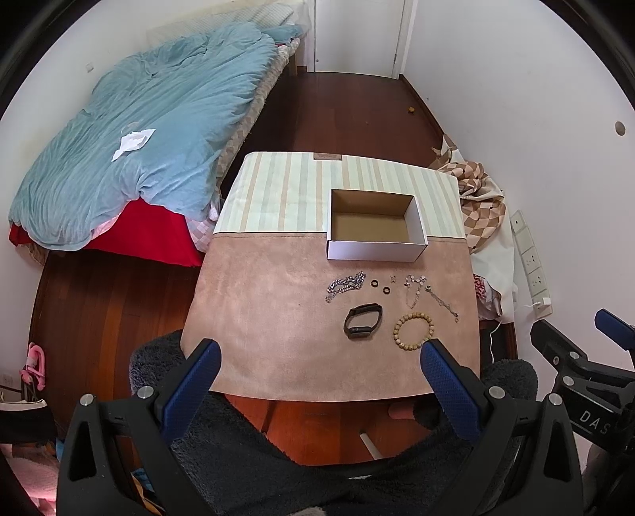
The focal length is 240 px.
(1) Okay, how far behind the spot at (457, 258) does the spot at (117, 223) sit? (Unit: mm)
Solution: Approximately 90 mm
(2) Measure the spot at (117, 223) to the spot at (191, 213), straight line. (Unit: mm)
Solution: Approximately 340 mm
(3) Depth reading at the spot at (373, 425)? (Unit: mm)
Solution: Approximately 700 mm
